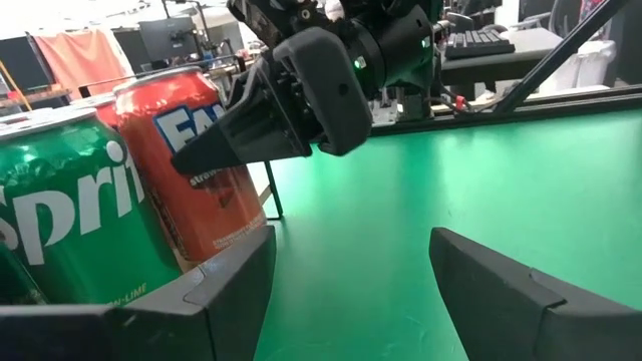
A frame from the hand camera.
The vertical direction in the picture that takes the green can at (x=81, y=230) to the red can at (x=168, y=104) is up.
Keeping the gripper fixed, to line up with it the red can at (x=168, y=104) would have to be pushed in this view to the right.
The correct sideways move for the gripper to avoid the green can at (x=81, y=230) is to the right.
